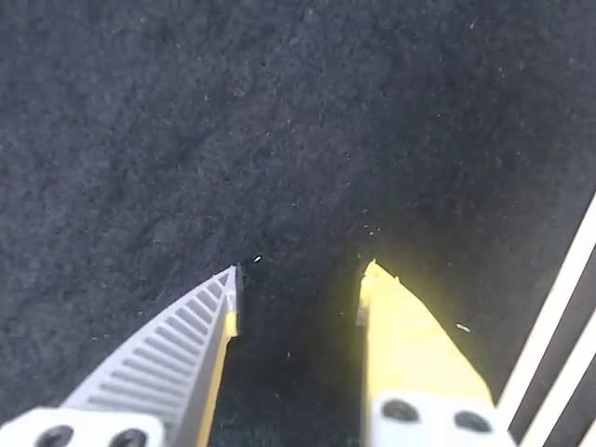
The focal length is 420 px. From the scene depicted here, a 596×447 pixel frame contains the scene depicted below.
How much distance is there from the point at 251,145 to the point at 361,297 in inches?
2.01

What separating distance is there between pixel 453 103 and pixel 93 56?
0.101 metres

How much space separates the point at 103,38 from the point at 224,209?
0.054 m

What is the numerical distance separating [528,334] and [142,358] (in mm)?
120

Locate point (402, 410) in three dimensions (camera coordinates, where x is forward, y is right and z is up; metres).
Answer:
(0.076, 0.021, -0.034)

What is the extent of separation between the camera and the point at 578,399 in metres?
0.144

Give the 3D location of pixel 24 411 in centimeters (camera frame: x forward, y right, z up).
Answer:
(11.6, -7.2, -5.3)

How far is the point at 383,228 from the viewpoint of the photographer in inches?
4.99

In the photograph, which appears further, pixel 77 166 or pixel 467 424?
pixel 77 166

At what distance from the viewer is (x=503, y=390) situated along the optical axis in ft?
0.456

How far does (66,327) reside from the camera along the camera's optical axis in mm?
117

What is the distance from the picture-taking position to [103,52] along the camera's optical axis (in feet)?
0.360

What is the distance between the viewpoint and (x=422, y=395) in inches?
3.06

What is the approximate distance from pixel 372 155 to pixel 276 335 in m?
0.060

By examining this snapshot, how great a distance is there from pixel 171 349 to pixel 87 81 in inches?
2.81

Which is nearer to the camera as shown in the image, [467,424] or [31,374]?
[467,424]

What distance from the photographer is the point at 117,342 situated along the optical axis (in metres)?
0.119

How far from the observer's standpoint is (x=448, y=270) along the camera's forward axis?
0.430ft

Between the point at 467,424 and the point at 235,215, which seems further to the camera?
the point at 235,215

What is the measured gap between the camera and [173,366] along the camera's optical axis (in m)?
0.087

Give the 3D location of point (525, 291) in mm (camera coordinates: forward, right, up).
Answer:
(136, 76, -24)
